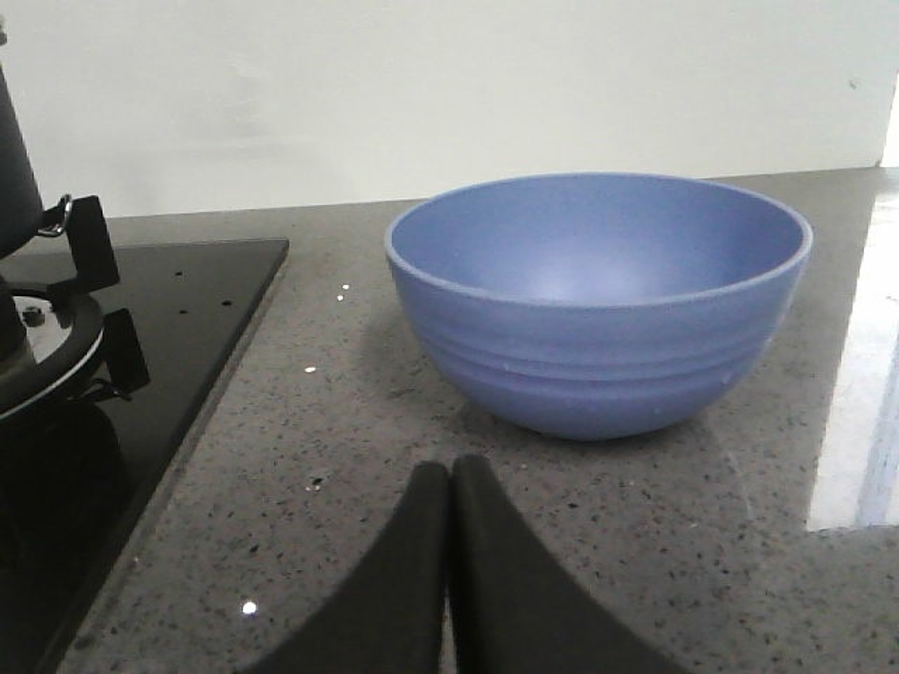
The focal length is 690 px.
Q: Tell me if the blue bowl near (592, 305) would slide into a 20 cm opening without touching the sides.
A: Yep.
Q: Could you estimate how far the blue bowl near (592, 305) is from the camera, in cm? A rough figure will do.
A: 19
